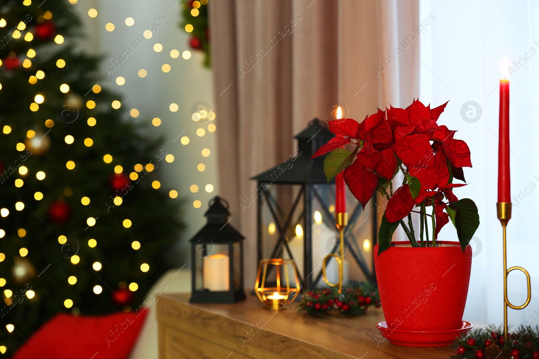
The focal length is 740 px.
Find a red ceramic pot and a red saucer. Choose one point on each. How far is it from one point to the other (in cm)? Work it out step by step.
Red ceramic pot: pixel (423, 285), depth ≈ 110.9 cm
Red saucer: pixel (421, 336), depth ≈ 111.0 cm
Difference across the image ≈ 7.7 cm
Depth difference = 111.0 − 110.9 = 0.1 cm
Distance = √(difference across the image² + depth difference²) = √(7.7² + 0.1²) = 7.7 cm
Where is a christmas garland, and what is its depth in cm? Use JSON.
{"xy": [341, 300], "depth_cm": 133.1}
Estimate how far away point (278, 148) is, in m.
1.897
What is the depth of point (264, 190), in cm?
159.9
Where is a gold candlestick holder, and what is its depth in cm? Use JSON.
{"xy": [503, 221], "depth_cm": 106.9}
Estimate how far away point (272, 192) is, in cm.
160.1
